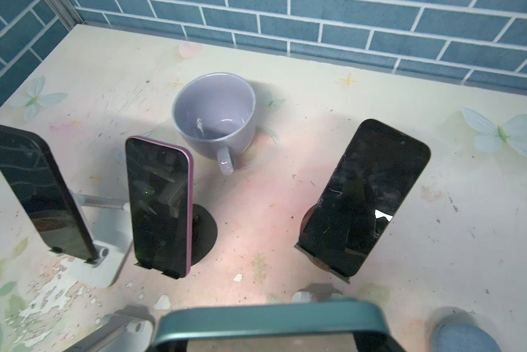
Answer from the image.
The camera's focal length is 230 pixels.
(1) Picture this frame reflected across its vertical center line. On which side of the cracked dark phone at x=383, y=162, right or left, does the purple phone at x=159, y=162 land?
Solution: right
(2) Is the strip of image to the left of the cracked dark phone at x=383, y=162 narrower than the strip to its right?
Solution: no
